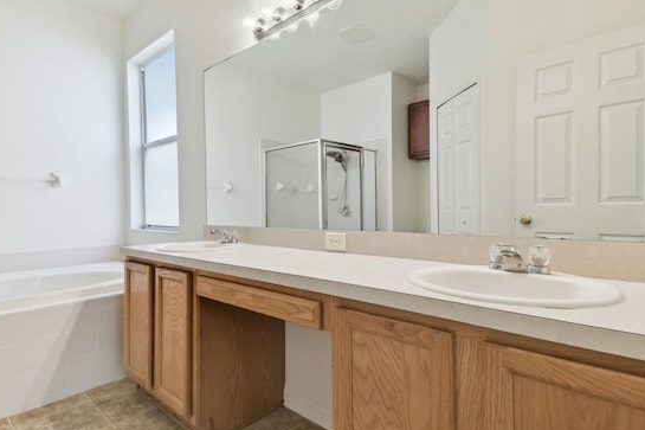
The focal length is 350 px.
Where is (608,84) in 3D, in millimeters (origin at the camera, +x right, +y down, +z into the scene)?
(790, -358, 950)

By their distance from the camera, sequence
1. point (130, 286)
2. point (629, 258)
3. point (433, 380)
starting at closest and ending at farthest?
1. point (433, 380)
2. point (629, 258)
3. point (130, 286)

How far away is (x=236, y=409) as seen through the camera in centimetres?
161

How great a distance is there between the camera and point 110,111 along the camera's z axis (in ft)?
10.3

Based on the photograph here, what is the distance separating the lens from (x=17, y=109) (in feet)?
8.62

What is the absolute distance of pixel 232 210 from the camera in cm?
213

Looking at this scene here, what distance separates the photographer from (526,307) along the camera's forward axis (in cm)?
65

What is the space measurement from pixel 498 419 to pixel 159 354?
1539mm

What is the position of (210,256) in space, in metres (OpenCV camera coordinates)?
(-0.48, 0.18, 1.50)

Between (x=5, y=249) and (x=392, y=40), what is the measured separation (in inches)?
119

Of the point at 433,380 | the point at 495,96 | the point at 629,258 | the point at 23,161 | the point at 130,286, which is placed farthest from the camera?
the point at 23,161

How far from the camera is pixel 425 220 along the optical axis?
51.8 inches

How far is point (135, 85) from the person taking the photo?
3187 millimetres

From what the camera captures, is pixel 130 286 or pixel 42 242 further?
pixel 42 242

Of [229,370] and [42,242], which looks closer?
[229,370]

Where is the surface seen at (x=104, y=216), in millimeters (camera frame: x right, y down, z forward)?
(-1923, 14, 3091)

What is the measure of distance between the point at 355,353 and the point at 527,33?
3.60ft

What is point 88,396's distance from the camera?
6.40ft

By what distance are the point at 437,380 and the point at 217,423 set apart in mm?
1216

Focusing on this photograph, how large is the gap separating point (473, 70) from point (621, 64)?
400 mm

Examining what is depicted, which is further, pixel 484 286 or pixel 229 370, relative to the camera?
pixel 229 370

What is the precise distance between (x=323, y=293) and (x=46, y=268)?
2814mm

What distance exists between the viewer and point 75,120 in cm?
292
